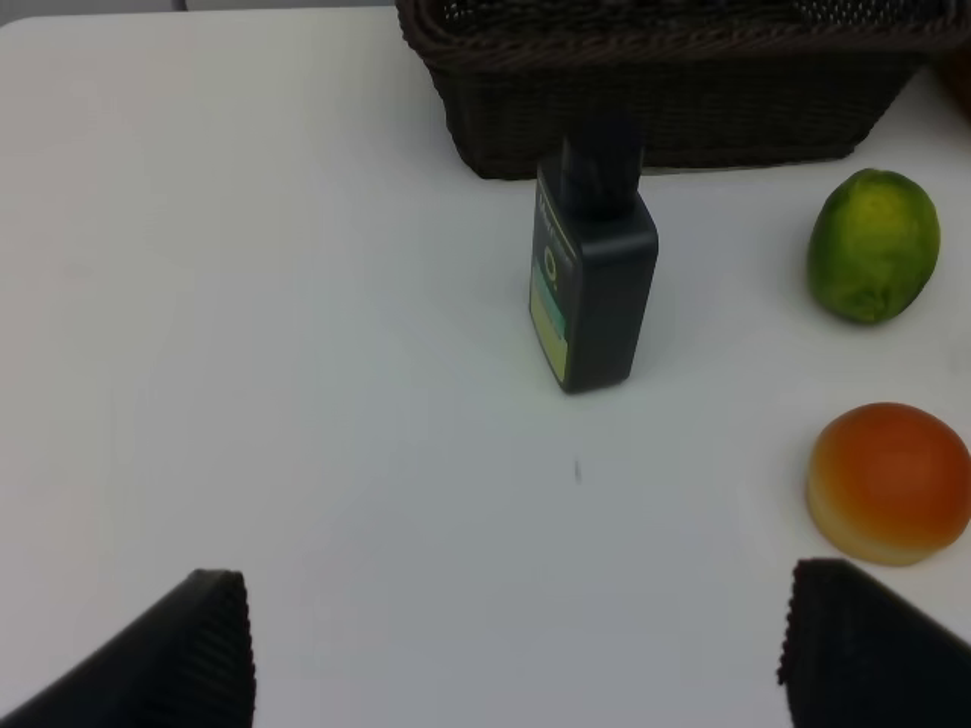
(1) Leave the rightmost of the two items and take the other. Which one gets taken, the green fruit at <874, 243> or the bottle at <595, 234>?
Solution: the bottle
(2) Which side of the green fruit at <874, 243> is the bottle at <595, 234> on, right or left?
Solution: left
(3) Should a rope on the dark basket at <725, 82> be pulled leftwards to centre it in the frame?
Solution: yes
